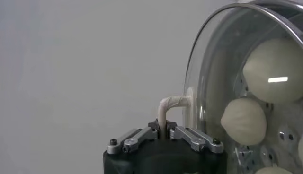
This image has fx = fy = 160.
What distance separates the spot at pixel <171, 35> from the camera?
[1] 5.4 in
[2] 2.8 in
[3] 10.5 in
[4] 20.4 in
[4]

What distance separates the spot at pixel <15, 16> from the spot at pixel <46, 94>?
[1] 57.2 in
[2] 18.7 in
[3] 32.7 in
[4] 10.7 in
[4]

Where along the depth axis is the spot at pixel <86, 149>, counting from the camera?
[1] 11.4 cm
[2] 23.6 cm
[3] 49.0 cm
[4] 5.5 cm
[3]

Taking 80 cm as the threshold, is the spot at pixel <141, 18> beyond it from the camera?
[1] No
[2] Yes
[1]

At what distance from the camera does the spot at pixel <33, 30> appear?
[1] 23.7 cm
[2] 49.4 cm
[2]

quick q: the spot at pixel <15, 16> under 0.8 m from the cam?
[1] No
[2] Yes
[2]

